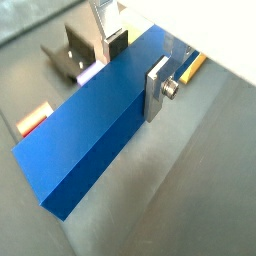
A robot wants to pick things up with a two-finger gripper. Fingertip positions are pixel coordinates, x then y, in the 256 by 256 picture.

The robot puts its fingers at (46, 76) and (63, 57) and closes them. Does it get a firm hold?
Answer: Yes

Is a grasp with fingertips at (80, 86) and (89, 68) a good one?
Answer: No

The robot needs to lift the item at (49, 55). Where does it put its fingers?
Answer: [[50, 77], [67, 63]]

